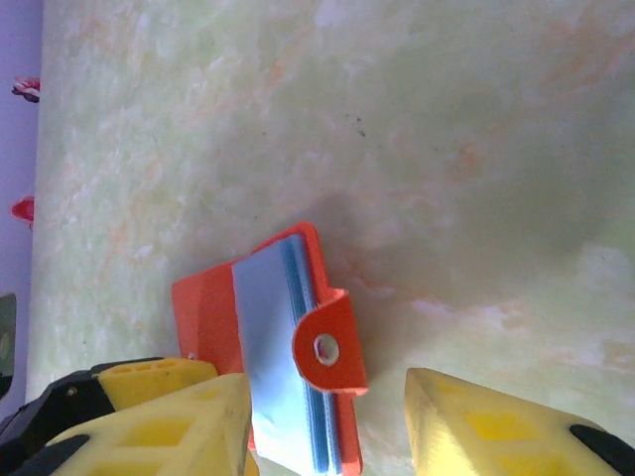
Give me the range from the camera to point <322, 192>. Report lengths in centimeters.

18.9

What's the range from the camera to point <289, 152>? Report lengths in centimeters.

20.4

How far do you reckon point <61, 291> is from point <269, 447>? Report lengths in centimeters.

35.8

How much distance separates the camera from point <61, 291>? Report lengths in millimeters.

417

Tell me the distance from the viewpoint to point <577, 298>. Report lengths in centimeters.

12.1

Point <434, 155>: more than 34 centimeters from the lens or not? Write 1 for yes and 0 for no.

0

